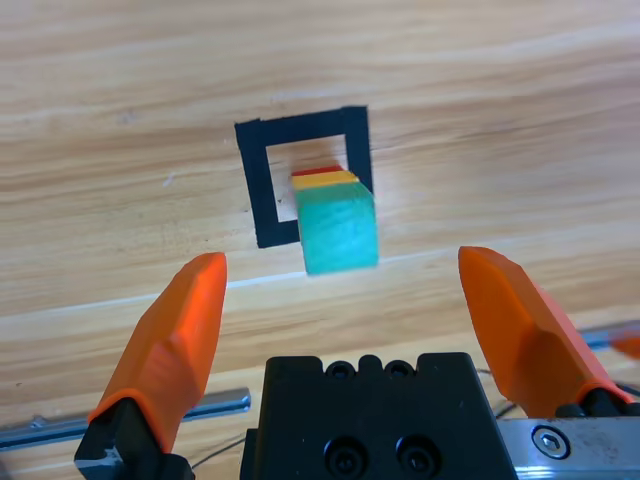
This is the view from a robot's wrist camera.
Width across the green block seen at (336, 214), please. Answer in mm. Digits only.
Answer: 40
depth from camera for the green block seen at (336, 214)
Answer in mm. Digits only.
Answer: 205
